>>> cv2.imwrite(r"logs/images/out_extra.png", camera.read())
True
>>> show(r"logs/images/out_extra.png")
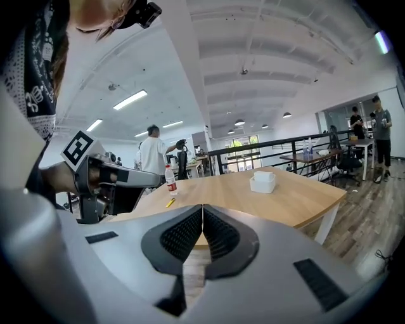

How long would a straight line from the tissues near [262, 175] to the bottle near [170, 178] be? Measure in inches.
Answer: approximately 23.1 inches
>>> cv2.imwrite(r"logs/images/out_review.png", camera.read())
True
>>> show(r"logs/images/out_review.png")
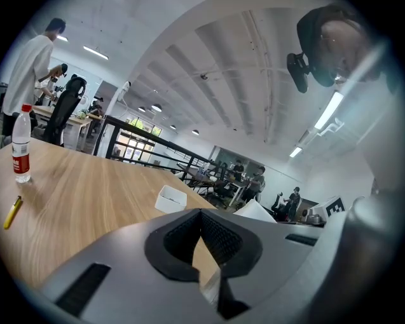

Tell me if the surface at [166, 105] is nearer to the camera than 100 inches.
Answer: no
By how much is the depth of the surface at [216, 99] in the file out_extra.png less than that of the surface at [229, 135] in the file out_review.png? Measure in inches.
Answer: 47.3 inches
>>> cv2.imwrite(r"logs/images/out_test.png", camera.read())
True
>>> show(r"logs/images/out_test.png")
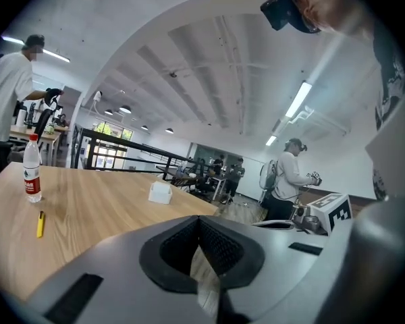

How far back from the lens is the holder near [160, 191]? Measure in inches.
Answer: approximately 21.4 inches
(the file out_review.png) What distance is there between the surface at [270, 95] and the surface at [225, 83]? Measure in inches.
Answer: approximately 62.2 inches
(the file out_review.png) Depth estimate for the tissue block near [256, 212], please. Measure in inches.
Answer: approximately 6.5 inches
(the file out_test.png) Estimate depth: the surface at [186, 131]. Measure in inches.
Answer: approximately 223.9 inches
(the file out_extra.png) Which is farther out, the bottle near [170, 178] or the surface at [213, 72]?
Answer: the surface at [213, 72]
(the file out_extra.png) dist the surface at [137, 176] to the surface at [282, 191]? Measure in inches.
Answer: approximately 23.6 inches
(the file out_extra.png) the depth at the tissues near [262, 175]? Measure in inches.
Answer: approximately 18.9 inches
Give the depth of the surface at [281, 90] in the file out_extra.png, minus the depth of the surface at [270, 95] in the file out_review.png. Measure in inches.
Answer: 45.4 inches
